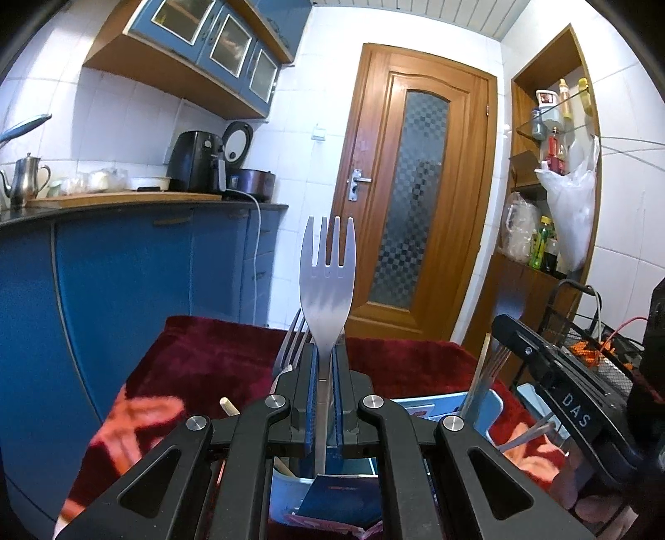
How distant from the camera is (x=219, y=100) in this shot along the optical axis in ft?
3.220

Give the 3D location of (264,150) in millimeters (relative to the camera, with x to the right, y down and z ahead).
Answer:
(-377, -799, 1361)

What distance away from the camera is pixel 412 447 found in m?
0.056

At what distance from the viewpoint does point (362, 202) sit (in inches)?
52.39

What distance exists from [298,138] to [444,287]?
3.949 ft

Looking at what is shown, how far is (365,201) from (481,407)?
1.272 meters

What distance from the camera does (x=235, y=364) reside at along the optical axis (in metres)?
0.329

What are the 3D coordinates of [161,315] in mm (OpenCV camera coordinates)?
(-493, 92, 645)

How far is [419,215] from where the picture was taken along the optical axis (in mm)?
1305

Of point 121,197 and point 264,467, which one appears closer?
point 264,467

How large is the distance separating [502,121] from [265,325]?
200.5cm

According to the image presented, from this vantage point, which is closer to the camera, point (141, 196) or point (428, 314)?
point (141, 196)

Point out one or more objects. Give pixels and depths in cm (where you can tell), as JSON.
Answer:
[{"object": "dark red cloth", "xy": [200, 357], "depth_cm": 31.9}, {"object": "wooden door", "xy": [412, 200], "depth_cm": 128.8}, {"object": "steel fork", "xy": [328, 270]}, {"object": "blue holder", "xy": [495, 409], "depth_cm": 17.2}, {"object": "black wire basket", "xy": [599, 349]}]

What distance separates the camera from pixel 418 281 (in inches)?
55.17

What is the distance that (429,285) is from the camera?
1.391 m

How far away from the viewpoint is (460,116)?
1.090 metres

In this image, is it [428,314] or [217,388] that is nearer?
[217,388]

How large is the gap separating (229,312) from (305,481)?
1.084 m
